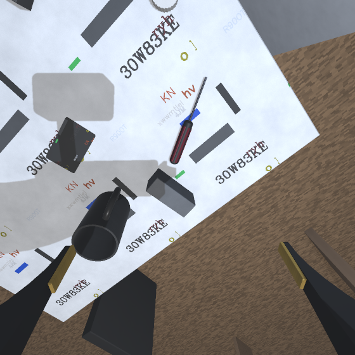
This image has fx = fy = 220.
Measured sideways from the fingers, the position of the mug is 0.14 m left.
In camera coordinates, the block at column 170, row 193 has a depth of 0.36 m.
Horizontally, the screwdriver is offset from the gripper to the right.
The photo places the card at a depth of 0.37 m.
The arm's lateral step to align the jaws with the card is 0.18 m left.
